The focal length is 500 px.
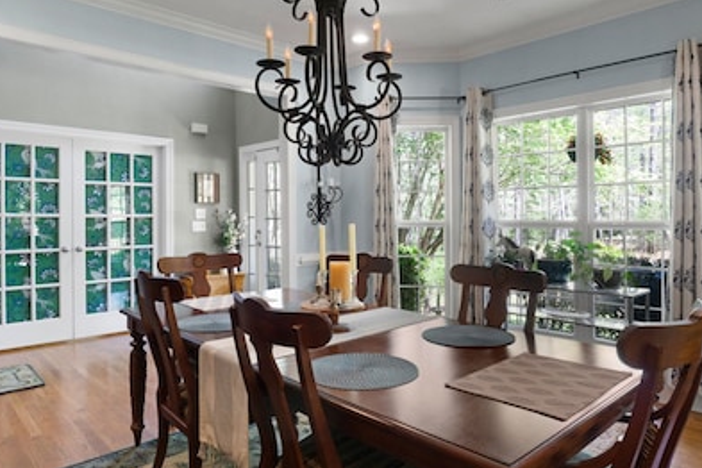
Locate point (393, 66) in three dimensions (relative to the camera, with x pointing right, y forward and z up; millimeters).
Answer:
(399, 4597, 1547)

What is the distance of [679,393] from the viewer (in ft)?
4.05

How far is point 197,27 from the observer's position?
3755 mm

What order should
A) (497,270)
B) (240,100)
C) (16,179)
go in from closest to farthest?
1. (497,270)
2. (16,179)
3. (240,100)

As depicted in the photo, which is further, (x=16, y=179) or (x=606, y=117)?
(x=16, y=179)

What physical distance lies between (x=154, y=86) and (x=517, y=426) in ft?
17.9

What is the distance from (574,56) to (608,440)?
2.64 m

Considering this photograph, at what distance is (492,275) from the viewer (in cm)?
242

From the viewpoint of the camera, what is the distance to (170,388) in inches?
86.6

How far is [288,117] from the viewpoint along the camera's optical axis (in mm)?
2150

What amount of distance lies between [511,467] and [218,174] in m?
5.60

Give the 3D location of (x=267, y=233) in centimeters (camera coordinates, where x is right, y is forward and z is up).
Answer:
(-104, 630, 2)

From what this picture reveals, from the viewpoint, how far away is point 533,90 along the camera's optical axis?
12.9ft

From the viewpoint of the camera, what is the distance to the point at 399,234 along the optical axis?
4.63 m

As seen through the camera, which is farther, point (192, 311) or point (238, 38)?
point (238, 38)

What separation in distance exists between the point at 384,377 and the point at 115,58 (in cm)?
298

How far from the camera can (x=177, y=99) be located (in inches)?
227

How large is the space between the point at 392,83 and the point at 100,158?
4.22 m

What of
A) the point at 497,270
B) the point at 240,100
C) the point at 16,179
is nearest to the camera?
the point at 497,270

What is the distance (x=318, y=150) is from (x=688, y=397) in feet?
5.46

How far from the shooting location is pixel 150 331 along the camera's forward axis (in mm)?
2209

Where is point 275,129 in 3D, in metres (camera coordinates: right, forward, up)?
(-0.83, 5.61, 1.17)
